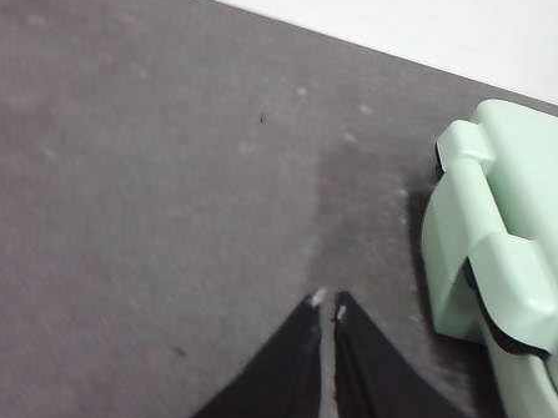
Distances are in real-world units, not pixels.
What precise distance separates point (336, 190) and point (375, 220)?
0.124ft

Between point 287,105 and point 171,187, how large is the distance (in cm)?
17.8

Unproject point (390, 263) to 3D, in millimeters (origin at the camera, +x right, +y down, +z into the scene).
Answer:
(69, 34, 352)

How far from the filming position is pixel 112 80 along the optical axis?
1.477 ft

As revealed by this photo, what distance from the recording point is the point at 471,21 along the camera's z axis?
0.67 m

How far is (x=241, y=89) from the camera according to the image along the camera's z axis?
1.643 feet

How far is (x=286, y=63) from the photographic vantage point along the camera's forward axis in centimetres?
58.1

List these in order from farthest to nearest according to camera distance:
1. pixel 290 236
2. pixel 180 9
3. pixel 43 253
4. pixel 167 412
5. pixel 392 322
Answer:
pixel 180 9 > pixel 290 236 > pixel 392 322 > pixel 43 253 > pixel 167 412

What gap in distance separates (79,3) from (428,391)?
1.881ft

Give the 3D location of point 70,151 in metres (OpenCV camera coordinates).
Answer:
(-0.128, -0.036, 0.361)

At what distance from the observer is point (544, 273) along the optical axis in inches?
9.37

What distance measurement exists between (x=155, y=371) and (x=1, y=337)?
63 millimetres

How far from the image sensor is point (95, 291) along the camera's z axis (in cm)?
27.9

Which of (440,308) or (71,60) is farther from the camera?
(71,60)

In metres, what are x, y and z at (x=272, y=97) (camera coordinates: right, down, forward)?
(-0.006, -0.100, 0.504)

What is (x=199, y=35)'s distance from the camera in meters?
0.58

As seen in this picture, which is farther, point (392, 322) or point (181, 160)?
point (181, 160)

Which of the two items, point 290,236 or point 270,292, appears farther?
point 290,236

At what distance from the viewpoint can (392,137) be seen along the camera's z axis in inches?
19.69

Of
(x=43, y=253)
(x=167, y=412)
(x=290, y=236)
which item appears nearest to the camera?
(x=167, y=412)

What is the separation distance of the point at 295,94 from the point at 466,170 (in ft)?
0.79

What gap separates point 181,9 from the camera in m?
0.63

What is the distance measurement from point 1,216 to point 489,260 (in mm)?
242
